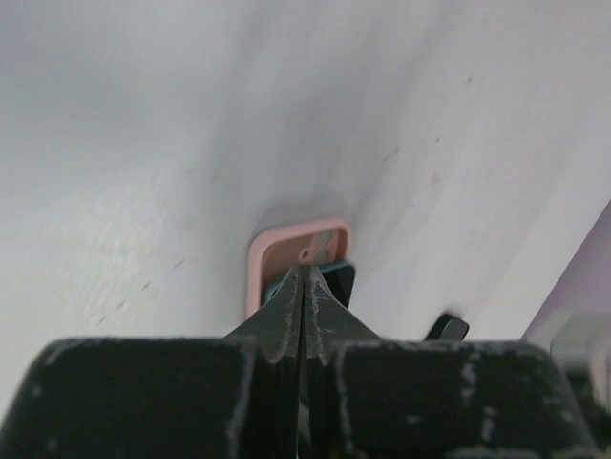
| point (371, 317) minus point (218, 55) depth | 18.2 centimeters |
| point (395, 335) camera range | 39.4 centimeters |
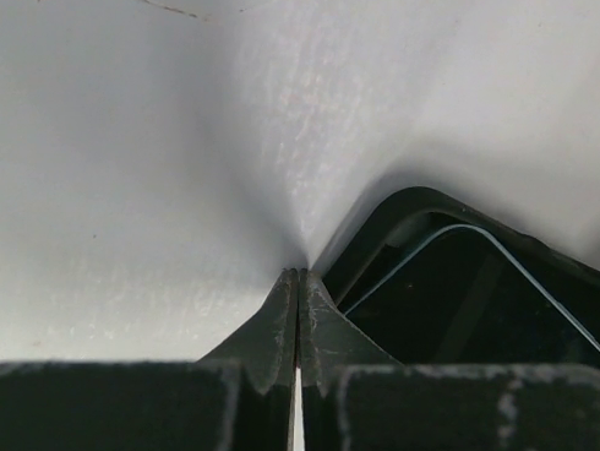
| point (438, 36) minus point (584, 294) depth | -6.7 centimeters |
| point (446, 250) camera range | 15.3 centimeters |
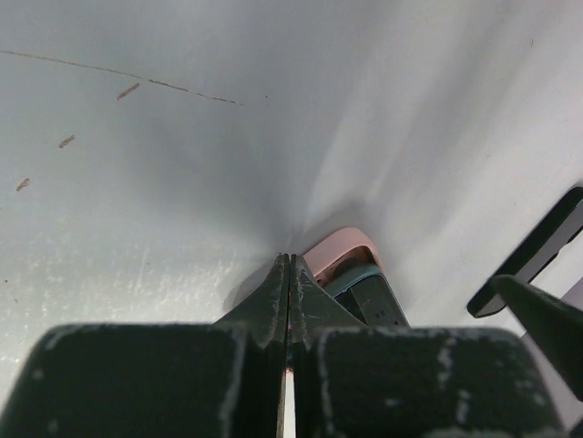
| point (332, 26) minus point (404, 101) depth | -3.3 centimeters |
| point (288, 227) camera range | 14.7 centimeters |
